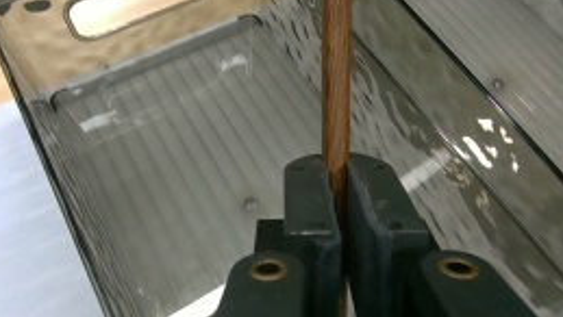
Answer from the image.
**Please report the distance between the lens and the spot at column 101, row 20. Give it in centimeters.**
Around 28.2 cm.

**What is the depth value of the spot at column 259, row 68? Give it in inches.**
The depth is 12.2 in.

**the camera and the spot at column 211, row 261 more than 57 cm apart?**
no

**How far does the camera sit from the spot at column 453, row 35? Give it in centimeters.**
Close to 33.3 cm.

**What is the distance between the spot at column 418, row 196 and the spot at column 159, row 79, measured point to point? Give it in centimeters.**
Roughly 17.6 cm in a straight line.

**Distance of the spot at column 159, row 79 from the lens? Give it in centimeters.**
The spot at column 159, row 79 sits about 30.5 cm away.

